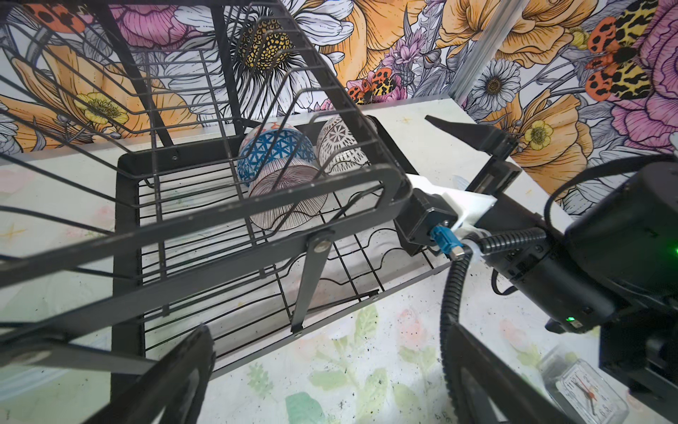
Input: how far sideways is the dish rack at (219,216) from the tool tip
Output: left 0.030 m
